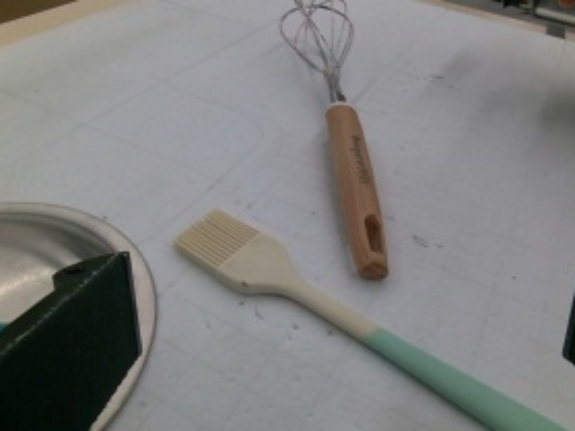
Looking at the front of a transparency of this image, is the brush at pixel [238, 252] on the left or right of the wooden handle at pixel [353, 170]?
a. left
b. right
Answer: a
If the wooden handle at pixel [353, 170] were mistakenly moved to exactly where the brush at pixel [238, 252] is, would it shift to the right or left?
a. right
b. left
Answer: b
